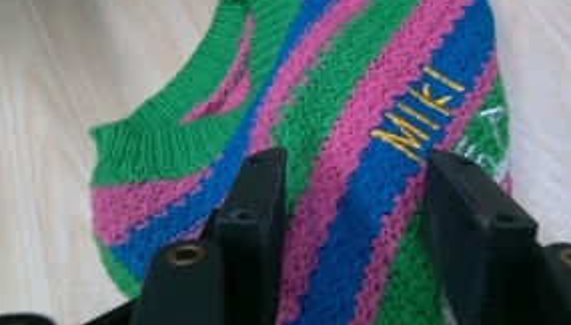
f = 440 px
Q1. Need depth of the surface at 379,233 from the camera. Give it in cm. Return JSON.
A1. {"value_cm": 9.9}

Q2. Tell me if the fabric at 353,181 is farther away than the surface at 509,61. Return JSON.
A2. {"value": false}

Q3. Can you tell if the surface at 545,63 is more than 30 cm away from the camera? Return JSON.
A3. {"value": false}

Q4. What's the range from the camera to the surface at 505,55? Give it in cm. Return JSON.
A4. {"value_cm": 15.0}

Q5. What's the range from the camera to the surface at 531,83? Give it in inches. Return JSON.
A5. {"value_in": 5.7}

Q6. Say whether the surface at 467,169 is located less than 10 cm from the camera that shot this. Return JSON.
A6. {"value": true}

